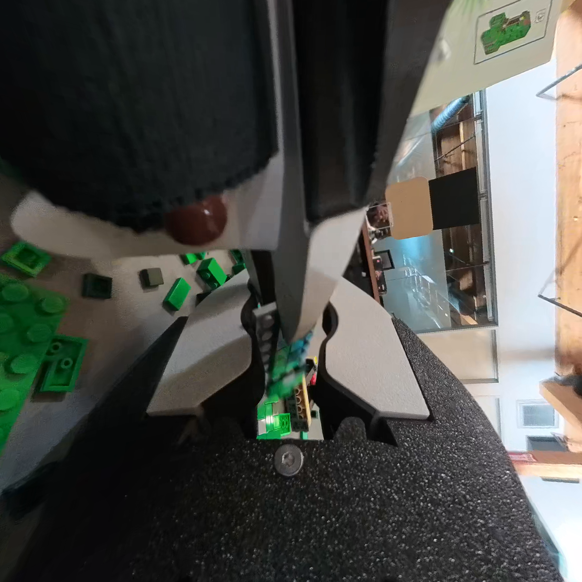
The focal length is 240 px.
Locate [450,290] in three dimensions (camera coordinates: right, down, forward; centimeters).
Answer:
(239.3, -1.1, 365.5)

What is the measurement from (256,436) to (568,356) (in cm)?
502.9

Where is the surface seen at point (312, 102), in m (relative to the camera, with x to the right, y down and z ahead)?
(0.003, -0.028, 0.037)

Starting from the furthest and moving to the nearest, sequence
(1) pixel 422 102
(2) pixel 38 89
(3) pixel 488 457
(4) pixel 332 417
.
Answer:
1. (1) pixel 422 102
2. (4) pixel 332 417
3. (3) pixel 488 457
4. (2) pixel 38 89

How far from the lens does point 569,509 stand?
3184 mm

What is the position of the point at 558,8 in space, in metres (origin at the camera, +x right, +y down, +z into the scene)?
(0.299, -0.316, 0.273)

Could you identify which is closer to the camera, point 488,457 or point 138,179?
point 138,179

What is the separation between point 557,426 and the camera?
3.672 meters

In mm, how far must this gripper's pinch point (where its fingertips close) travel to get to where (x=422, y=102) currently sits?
322

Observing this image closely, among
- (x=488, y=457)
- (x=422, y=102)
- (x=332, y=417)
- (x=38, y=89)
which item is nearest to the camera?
(x=38, y=89)

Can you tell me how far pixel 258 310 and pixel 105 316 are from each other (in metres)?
0.056

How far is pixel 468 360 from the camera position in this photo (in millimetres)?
3832

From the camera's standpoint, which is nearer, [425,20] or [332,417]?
[425,20]

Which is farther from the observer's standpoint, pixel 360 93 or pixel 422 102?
pixel 422 102

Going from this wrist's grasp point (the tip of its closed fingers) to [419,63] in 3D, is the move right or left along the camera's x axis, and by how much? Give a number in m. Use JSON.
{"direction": "right", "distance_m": 0.018}

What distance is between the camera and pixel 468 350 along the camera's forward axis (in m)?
3.790

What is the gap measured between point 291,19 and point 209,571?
79mm

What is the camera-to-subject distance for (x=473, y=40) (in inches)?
10.97

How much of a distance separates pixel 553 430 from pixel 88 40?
230.05 inches

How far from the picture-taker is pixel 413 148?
3.247m

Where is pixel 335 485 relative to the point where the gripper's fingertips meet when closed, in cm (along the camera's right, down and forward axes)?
(0.8, 4.6, -9.7)

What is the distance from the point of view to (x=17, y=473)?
0.062 meters

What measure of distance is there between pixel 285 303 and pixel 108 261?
0.072 metres

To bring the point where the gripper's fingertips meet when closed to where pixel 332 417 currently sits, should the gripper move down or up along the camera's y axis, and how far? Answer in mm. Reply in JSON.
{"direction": "down", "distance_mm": 49}

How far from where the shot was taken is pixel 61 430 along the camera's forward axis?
0.236 ft

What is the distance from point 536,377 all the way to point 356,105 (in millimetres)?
5203

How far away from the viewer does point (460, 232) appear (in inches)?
134.45
